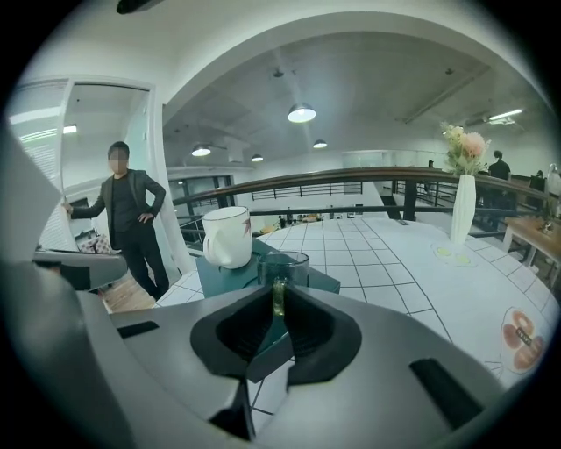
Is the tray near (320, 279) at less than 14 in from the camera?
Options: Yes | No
Yes
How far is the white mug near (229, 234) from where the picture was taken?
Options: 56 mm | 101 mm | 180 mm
180 mm
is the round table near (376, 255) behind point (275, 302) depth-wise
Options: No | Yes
Yes
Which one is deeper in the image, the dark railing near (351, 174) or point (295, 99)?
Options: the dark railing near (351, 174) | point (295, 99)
point (295, 99)
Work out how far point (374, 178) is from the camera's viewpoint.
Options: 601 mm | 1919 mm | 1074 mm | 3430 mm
601 mm
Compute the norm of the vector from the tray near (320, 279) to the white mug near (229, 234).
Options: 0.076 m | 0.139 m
0.139 m
